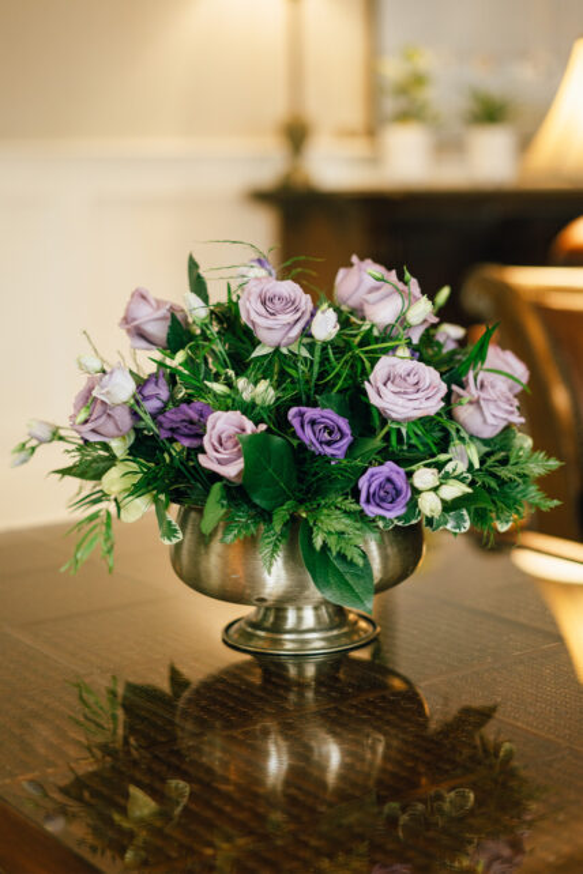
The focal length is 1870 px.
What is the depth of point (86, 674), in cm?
142.2
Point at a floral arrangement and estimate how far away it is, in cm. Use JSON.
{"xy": [300, 422], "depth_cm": 135.6}
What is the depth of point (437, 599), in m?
1.606
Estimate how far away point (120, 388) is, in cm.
138.2
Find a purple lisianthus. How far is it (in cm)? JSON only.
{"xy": [322, 430], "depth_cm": 135.5}
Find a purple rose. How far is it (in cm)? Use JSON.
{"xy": [405, 388], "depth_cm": 135.7}
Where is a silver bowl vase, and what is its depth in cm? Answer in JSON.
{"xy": [285, 588], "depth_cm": 141.1}
